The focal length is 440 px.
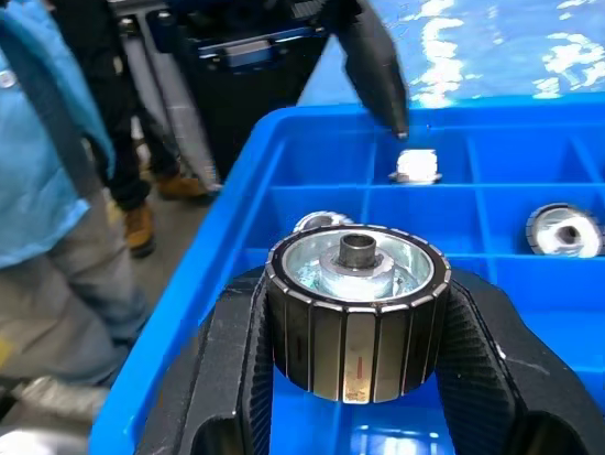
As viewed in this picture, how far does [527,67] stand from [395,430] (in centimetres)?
35.4

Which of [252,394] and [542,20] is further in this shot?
[542,20]

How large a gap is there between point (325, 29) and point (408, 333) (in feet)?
0.492

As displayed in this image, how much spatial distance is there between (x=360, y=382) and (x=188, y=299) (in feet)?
0.312

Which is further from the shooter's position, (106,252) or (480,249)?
(106,252)

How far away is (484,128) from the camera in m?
0.234

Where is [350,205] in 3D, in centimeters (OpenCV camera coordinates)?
(2.4, -1.1, 22.3)

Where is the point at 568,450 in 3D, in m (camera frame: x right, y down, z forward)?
(0.035, 0.029, 0.057)

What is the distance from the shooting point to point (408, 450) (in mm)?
157

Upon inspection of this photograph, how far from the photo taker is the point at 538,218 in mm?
198

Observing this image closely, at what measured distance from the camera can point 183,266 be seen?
171 millimetres

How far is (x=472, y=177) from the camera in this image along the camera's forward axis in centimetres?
22.9

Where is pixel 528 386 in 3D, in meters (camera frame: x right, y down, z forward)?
(0.032, 0.022, 0.061)

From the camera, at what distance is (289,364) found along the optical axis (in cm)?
8.3

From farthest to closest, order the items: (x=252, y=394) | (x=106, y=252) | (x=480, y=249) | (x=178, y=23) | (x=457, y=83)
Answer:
(x=106, y=252), (x=457, y=83), (x=480, y=249), (x=178, y=23), (x=252, y=394)

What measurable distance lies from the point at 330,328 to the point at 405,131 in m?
0.113

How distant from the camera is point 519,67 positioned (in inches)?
15.35

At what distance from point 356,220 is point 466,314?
150 millimetres

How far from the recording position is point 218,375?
2.45 inches

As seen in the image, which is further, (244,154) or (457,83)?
(457,83)

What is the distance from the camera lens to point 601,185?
0.650 feet

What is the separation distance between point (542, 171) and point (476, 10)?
37.1 centimetres

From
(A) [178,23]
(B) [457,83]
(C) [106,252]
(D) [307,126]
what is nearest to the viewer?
(A) [178,23]
